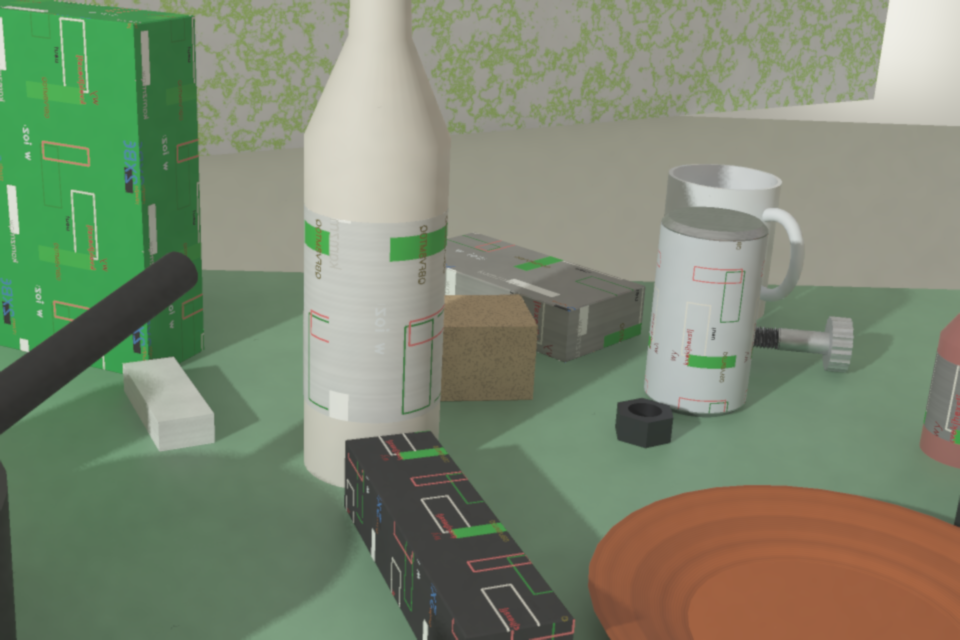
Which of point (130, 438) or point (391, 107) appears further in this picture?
point (130, 438)

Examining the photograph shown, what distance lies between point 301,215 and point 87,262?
2651 millimetres

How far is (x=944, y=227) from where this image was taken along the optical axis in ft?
11.925

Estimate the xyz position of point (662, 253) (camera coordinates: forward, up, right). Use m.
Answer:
(0.767, 0.041, 0.113)

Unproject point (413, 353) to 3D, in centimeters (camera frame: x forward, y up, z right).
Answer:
(65.0, -1.8, -3.5)

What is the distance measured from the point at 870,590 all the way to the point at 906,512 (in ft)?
0.194

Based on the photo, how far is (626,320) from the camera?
2.946 ft

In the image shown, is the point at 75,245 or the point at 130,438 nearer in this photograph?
the point at 130,438

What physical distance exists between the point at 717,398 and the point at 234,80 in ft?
11.367

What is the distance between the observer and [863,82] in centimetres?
570.9

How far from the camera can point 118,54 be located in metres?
0.726

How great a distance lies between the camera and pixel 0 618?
0.449 metres

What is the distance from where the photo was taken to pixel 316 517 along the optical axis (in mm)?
639

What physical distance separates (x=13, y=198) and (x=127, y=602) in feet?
1.117

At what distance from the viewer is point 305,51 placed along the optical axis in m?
4.111

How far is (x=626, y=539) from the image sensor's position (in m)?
0.596

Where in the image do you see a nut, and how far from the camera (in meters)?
(643, 422), 0.731 meters

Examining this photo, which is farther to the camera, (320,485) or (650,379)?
(650,379)
